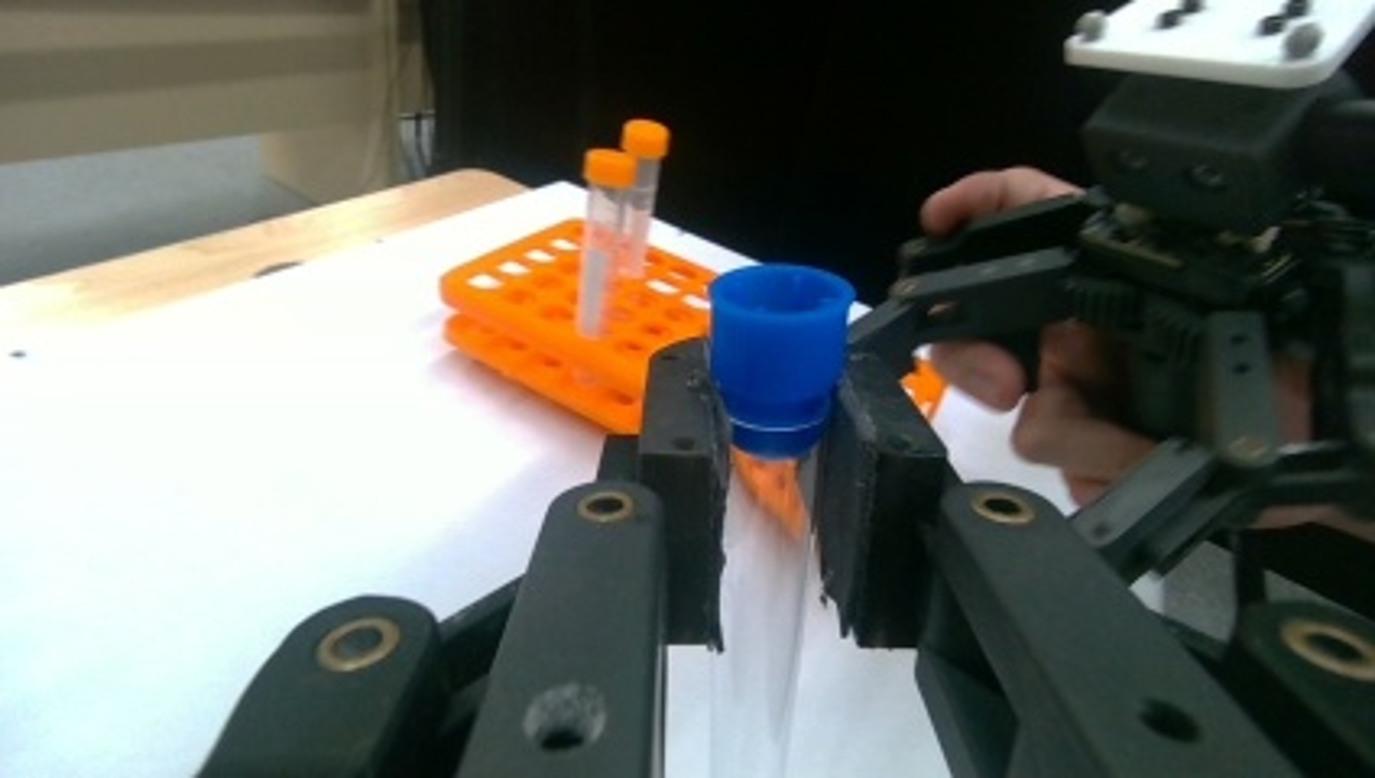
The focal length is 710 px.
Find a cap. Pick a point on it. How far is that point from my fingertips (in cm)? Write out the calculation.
Where the fingertips would meet: at (749, 401), depth ≈ 11.2 cm
Cap: at (783, 367), depth ≈ 9.3 cm
Forward = object depth - fingertip depth = 9.3 - 11.2 = -1.9 cm
Right of the fingertips ≈ 0.3 cm
Down from the fingertips ≈ -0.5 cm
Straight-line distance = √(forward² + right² + down²) = √((-1.9)² + 0.3² + (-0.5)²) = 2.0 cm
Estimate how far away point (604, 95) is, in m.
1.315
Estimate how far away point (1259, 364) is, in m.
0.146
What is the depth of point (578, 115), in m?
1.369
